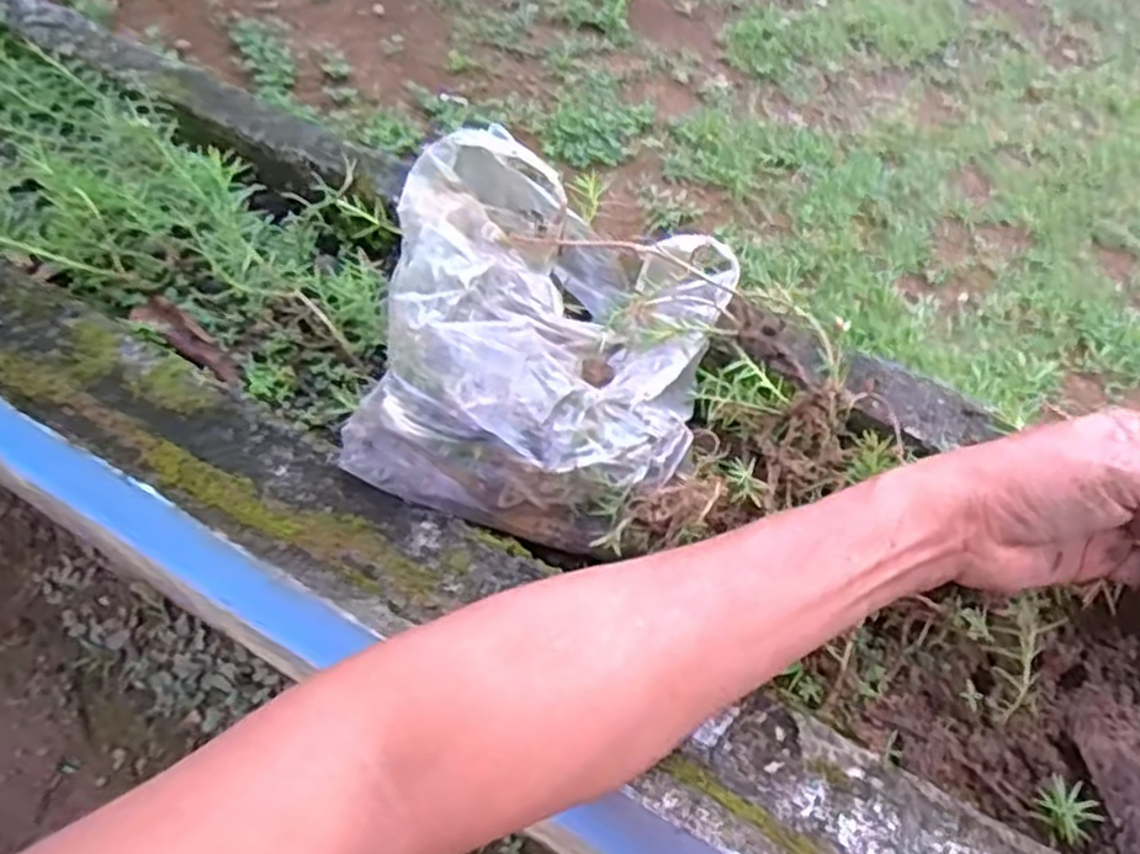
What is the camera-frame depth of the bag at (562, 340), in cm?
41.7
